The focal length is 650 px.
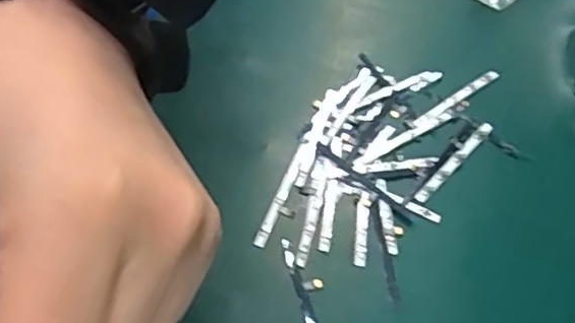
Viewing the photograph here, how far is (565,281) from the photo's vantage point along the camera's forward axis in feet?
0.946

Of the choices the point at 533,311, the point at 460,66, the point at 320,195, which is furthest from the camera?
the point at 460,66

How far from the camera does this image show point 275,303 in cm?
28.6

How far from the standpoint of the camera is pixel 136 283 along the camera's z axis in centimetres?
14.1

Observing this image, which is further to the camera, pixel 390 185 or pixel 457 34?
pixel 457 34

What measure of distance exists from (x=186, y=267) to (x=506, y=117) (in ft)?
0.753

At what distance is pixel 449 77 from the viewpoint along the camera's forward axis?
350mm

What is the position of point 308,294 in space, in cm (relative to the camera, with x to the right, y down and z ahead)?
(1.0, 6.0, 28.8)

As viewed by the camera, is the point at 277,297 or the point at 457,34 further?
the point at 457,34

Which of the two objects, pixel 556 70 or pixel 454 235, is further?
pixel 556 70

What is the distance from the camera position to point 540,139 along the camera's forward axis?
13.11 inches

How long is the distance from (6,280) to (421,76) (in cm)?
26.5

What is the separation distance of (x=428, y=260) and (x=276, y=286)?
7.2cm

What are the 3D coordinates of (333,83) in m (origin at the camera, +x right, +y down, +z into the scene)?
(0.024, -0.041, 0.347)

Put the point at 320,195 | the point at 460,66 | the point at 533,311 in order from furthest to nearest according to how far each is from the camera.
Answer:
the point at 460,66
the point at 320,195
the point at 533,311

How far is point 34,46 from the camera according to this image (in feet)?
0.560

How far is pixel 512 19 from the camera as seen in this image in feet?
1.216

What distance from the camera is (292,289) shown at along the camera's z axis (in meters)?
0.290

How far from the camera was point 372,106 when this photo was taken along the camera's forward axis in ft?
1.110

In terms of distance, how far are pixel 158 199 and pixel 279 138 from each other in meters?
0.187

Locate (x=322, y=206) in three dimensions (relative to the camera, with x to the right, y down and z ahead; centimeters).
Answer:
(1.7, 2.2, 30.9)

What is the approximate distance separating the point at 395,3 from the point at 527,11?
7.5 cm
